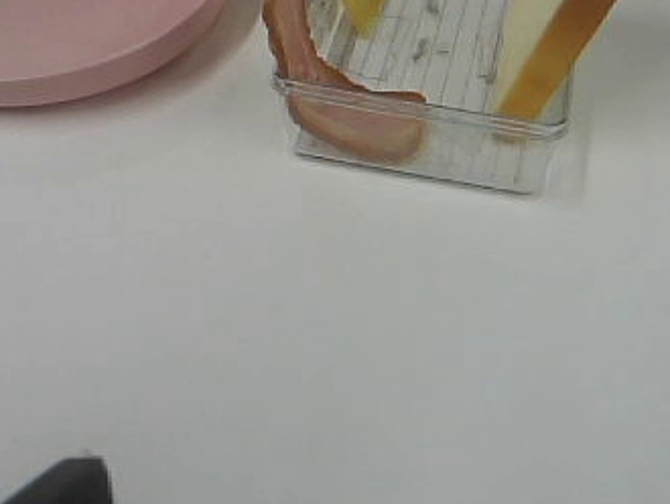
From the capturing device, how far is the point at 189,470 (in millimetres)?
385

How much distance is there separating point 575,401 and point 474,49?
8.45 inches

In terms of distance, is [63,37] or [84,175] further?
[63,37]

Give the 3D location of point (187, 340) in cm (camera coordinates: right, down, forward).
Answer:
(-5.9, 3.6, 42.1)

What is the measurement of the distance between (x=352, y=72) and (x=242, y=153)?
0.077 meters

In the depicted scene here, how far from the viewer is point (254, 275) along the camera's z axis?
442 millimetres

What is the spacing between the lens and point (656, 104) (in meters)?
0.508

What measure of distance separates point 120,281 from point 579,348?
0.195m

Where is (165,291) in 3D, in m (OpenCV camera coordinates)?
(-0.071, 0.017, 0.436)

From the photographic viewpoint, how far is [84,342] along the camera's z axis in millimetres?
421

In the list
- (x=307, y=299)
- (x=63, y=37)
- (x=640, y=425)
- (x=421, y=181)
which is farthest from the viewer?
(x=63, y=37)

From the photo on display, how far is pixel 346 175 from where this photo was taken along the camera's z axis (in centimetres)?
47.8

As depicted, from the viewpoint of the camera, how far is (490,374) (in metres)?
0.409

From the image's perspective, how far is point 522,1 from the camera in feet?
1.681

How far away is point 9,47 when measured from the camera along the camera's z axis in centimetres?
52.4

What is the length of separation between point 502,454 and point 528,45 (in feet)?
0.617

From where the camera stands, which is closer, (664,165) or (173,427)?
(173,427)

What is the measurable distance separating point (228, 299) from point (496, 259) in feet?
0.388

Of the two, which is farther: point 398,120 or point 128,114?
point 128,114

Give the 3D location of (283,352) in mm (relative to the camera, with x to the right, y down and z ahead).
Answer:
(-21, 41, 417)

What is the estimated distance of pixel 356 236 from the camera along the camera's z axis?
454 mm

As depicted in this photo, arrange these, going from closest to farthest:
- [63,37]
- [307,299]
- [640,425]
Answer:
1. [640,425]
2. [307,299]
3. [63,37]

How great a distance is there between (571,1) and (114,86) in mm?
220
